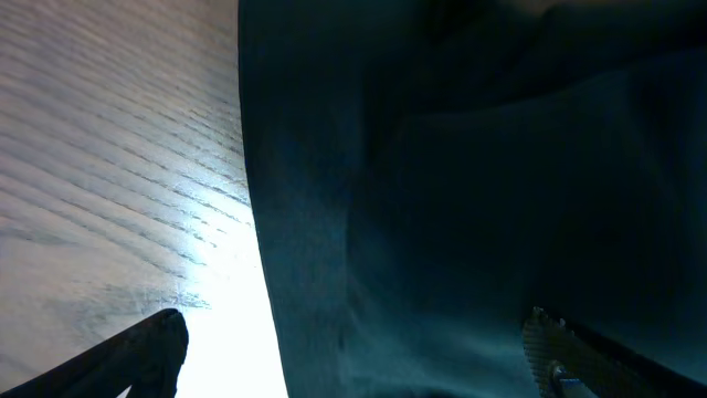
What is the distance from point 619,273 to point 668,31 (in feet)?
0.28

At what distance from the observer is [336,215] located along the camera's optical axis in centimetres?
14.1

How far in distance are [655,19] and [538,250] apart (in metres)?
0.09

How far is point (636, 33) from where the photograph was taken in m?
0.12

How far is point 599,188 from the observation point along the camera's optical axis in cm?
13.1

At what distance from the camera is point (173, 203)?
139mm

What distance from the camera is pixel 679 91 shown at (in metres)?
0.12

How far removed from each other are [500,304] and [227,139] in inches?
4.80

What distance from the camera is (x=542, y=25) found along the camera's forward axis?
0.401 feet

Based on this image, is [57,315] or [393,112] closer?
[393,112]

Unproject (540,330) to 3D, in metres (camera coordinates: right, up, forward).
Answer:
(0.046, -0.032, 0.089)

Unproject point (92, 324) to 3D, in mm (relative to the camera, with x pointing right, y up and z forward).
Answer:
(-114, -54, 153)

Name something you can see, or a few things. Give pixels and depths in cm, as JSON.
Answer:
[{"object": "dark fabric", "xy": [464, 189], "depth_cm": 13.3}]

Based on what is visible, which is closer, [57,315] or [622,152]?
[622,152]

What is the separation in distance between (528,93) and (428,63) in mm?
38

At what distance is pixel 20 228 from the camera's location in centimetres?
13.9

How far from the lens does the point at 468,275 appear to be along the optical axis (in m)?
0.14
